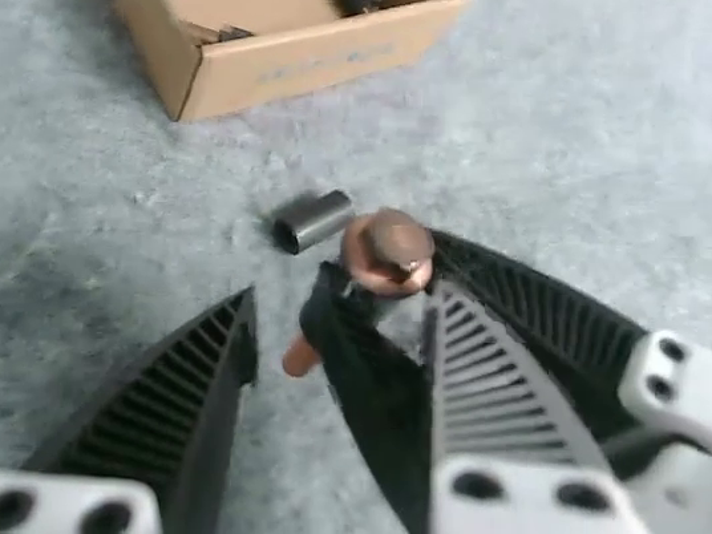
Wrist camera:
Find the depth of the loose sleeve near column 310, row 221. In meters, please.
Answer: Close to 0.221 meters.
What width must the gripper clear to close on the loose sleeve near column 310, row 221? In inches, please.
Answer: 0.7 inches, roughly.
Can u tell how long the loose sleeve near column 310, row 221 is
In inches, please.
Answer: 1.3 inches or so.
